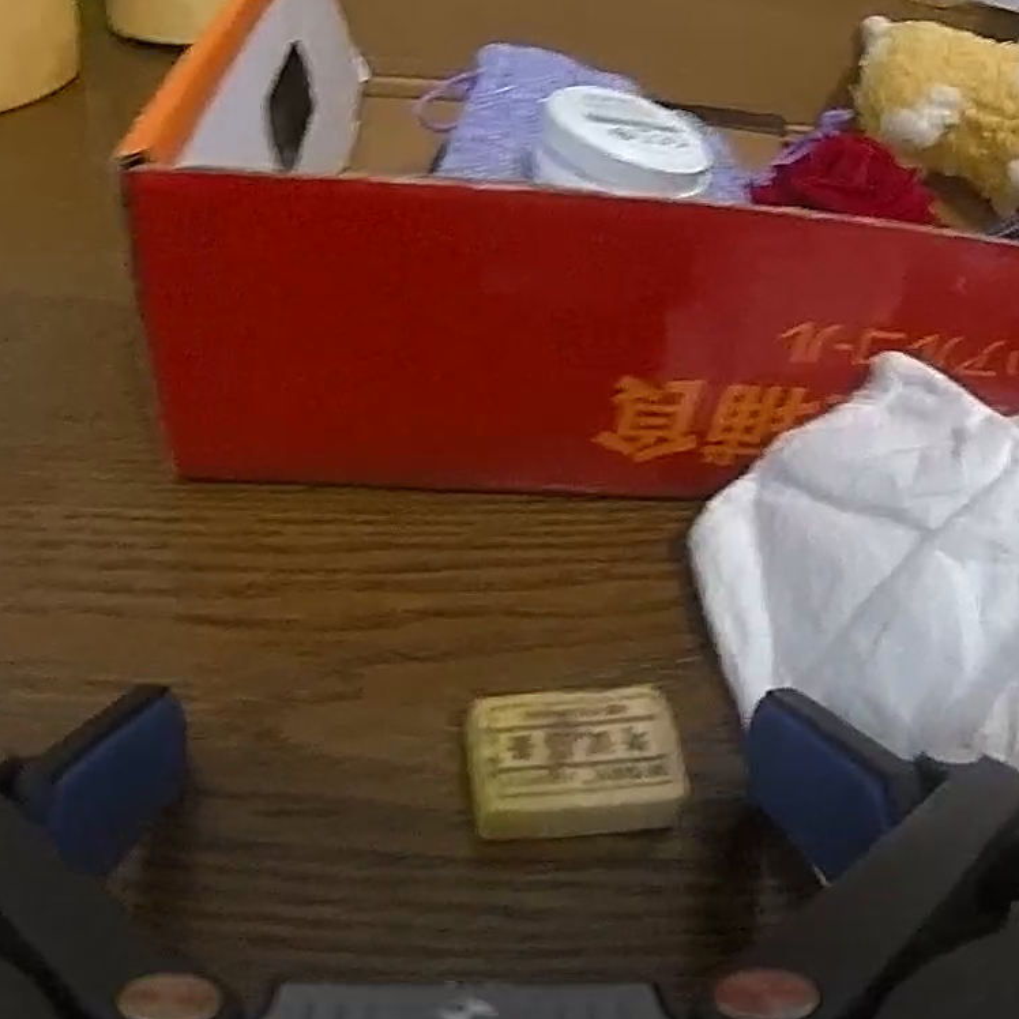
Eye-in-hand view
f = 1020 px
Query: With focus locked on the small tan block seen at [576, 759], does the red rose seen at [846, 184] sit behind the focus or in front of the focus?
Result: Behind the focus.
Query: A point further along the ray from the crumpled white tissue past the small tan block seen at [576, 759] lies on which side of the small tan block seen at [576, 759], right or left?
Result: Left.
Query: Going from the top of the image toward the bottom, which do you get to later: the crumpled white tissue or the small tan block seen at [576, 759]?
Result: The small tan block.
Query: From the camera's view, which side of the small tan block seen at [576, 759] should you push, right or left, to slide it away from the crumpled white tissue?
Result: Right.
